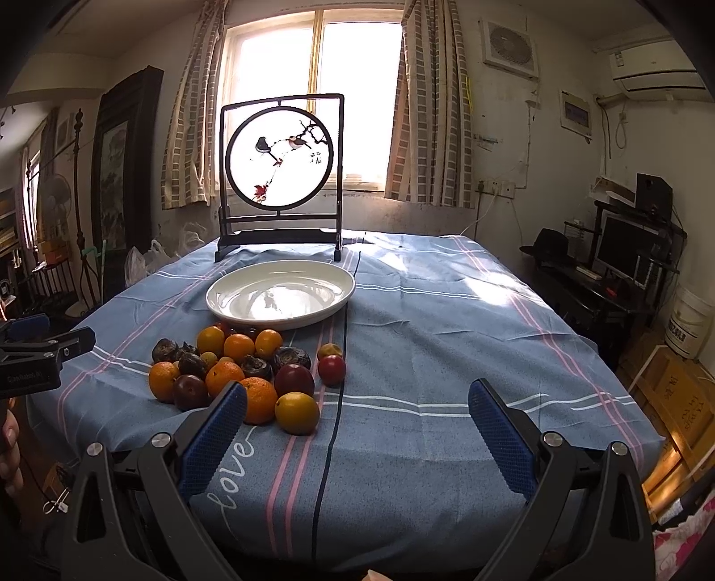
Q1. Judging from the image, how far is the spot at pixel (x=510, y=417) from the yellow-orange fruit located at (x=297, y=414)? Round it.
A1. Approximately 18 cm.

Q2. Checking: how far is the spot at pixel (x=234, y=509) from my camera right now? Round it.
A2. It's 14 cm away.

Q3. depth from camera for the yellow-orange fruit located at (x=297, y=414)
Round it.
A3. Its depth is about 21 cm.

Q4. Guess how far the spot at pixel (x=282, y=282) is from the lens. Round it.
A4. The camera is 53 cm from the spot at pixel (x=282, y=282).

